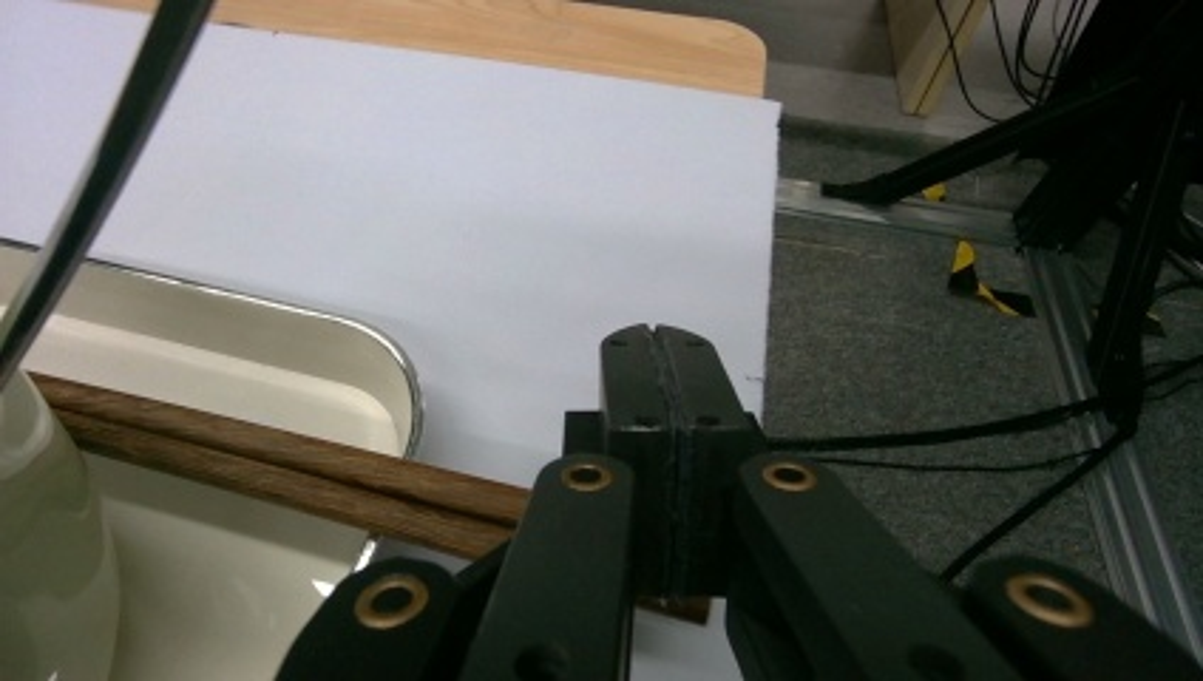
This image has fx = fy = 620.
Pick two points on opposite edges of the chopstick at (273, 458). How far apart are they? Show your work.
Actual span ≈ 1.2 cm
Opposite edges: (264, 497), (280, 434)
Apparent span = √((280 - 264)² + (497 - 434)²) = 65 px
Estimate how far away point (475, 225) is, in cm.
18.1
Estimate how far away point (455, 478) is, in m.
0.09
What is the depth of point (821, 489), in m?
0.07
